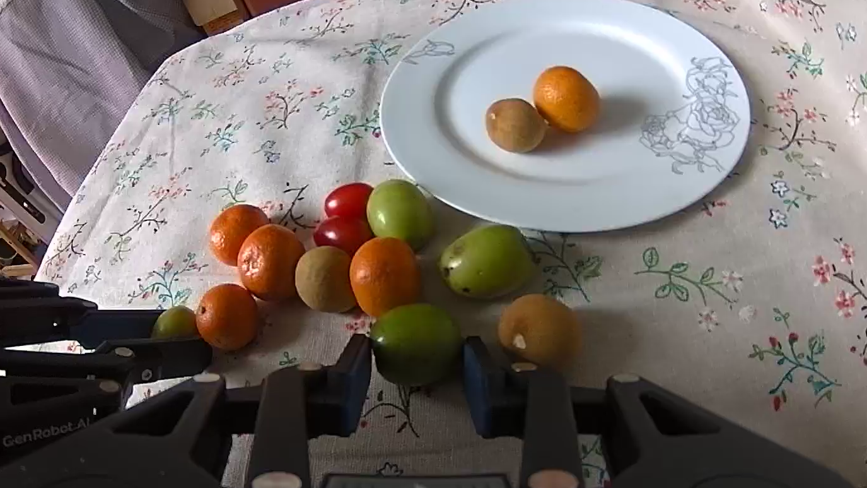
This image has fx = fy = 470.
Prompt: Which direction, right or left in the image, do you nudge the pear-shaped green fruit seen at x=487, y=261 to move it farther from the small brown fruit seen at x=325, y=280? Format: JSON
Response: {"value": "right"}

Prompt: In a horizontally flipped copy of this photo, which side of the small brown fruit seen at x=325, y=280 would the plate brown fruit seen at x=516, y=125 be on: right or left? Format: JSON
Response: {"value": "left"}

